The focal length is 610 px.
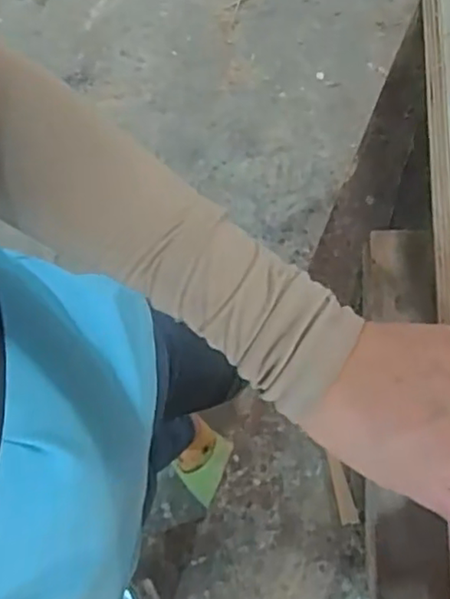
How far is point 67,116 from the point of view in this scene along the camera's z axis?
26.7cm

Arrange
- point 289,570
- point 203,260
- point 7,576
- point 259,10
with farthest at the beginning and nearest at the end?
point 259,10 > point 289,570 > point 7,576 > point 203,260

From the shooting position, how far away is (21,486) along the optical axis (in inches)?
12.04

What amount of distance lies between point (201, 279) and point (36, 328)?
12.0cm

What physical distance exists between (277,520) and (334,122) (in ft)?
3.475

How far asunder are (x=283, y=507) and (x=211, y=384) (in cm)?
30.8

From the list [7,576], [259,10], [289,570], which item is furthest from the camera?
[259,10]

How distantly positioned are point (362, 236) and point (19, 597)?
28.9 centimetres

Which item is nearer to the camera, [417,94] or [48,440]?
[48,440]

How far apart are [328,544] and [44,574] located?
0.186 metres

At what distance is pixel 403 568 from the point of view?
0.346 meters

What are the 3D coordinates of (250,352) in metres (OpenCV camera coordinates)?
(0.012, 0.022, 0.276)

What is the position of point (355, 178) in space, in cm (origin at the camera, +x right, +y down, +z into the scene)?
(10.0, -9.4, 45.2)

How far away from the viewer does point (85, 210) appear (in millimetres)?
271

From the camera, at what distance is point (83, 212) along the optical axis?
27.1 cm

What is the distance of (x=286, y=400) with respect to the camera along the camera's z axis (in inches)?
10.93

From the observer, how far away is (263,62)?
4.478ft

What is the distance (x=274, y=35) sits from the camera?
1374 mm

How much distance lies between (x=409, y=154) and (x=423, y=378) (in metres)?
0.243

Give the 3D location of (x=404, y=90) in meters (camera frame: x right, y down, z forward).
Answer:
(0.142, -0.166, 0.451)

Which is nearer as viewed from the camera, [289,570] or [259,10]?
[289,570]

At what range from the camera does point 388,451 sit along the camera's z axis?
0.264 metres

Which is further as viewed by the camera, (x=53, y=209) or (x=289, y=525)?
(x=289, y=525)
